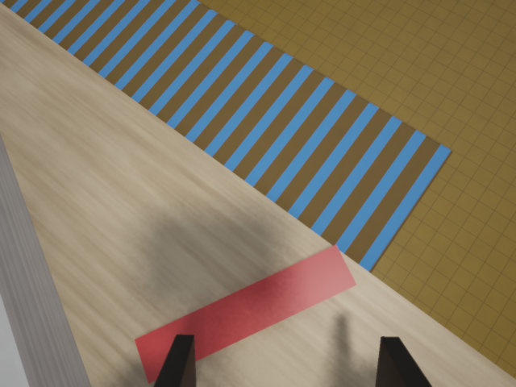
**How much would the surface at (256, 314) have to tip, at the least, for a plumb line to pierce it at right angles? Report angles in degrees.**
0°.

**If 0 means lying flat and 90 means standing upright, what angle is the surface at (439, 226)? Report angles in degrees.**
0°.

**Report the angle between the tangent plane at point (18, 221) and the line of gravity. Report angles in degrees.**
0°.

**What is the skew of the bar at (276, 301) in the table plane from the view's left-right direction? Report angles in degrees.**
24°.

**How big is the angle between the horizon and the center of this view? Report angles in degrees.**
74°.

